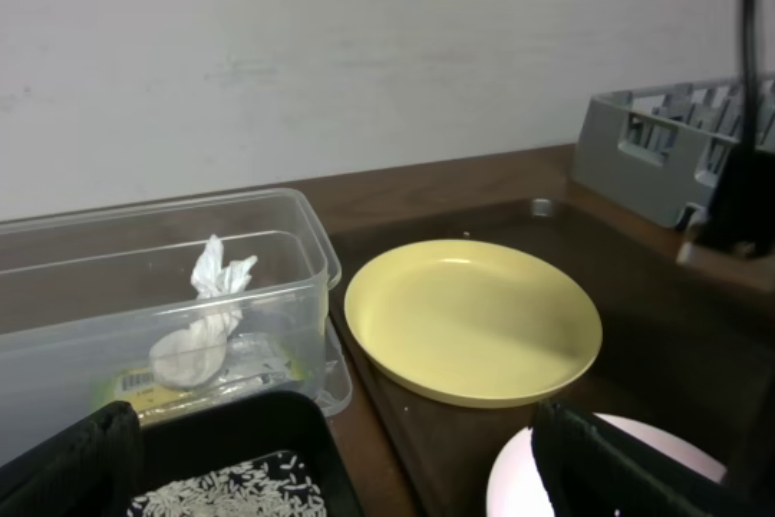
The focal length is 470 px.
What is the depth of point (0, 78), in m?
0.477
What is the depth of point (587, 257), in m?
0.433
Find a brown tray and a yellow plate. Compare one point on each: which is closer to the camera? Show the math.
Brown tray: at (685, 374), depth ≈ 31.1 cm
Yellow plate: at (475, 323), depth ≈ 35.8 cm
Compare the depths: 31.1 < 35.8
Closer: brown tray
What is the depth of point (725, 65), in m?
0.698
